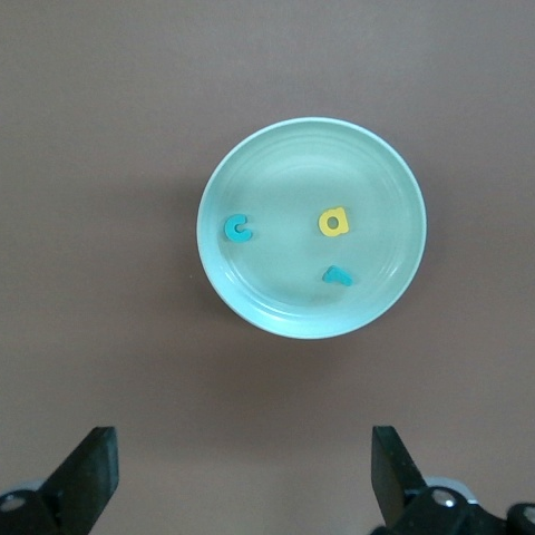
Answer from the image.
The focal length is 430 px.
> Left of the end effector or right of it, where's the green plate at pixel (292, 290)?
right
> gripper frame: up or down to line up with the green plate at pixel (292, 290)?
up
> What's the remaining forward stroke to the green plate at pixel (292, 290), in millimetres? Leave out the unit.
249
